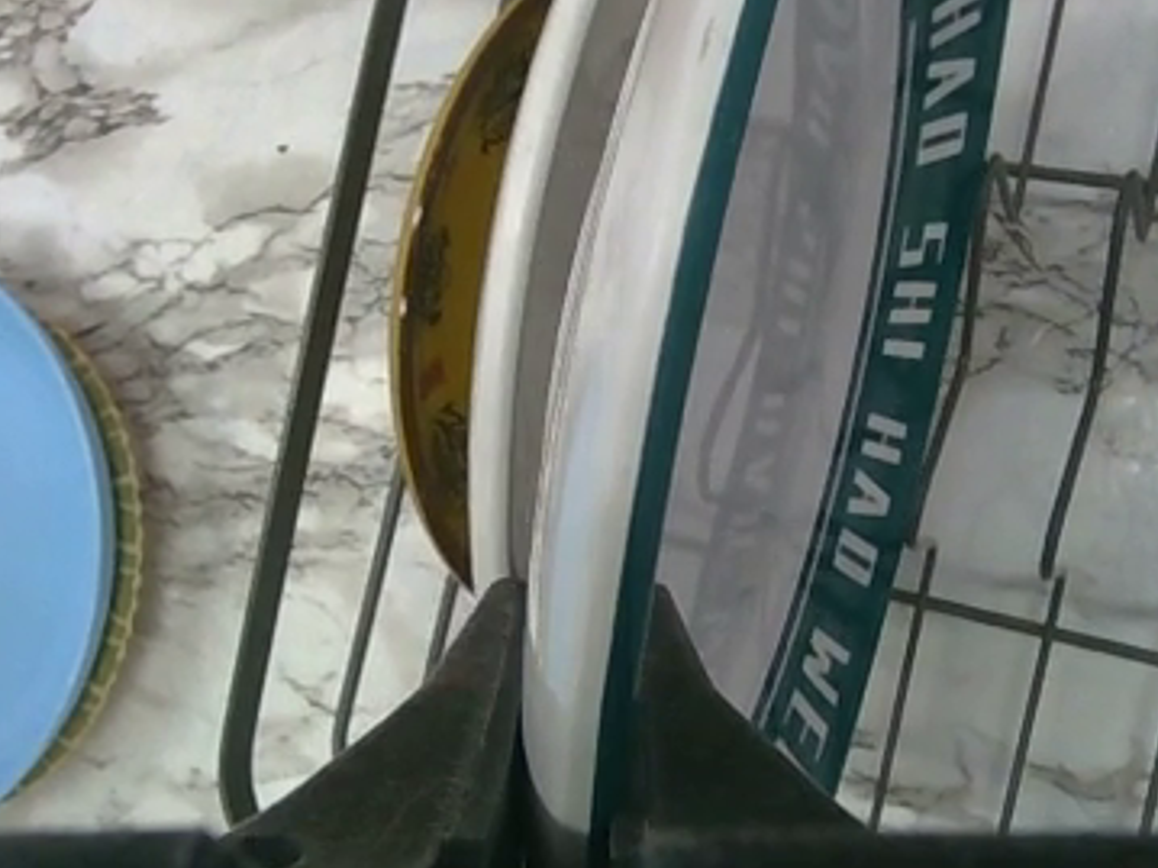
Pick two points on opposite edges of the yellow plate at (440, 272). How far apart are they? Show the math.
Physical span ≈ 9.4 cm
Edge pixels: (417, 512), (495, 18)
Span in the image = √((495 - 417)² + (512 - 18)²) = 500 px
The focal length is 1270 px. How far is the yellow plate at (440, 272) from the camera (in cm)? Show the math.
Distance from the camera = focal length × physical span / span in the image = 1270 × 9.4 / 500 = 23.9 cm
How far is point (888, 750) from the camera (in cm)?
33.1
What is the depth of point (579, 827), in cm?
9.3
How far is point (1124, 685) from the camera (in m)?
0.315
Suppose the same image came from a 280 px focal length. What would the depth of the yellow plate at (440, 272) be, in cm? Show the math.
Distance from the camera = focal length × physical span / span in the image = 280 × 9.4 / 500 = 5.3 cm
